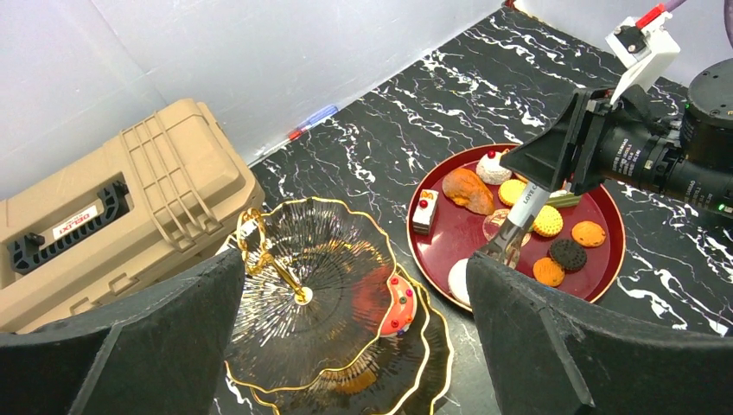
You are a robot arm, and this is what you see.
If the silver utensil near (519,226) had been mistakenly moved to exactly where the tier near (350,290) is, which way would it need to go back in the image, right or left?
right

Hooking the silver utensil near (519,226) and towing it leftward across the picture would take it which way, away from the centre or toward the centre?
toward the centre

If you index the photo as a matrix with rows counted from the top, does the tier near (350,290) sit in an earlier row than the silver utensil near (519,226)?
no

